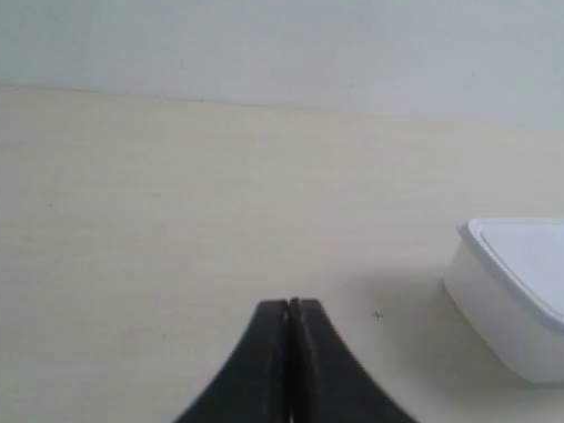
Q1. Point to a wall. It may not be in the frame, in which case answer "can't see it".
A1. (262, 19)

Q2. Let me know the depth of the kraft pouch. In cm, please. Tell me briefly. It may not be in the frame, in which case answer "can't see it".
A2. can't see it

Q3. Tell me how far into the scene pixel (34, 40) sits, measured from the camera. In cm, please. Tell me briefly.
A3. Depth: 57.4 cm.

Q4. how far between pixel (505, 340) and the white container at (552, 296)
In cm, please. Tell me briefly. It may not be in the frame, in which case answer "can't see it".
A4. Somewhere around 4.8 cm.

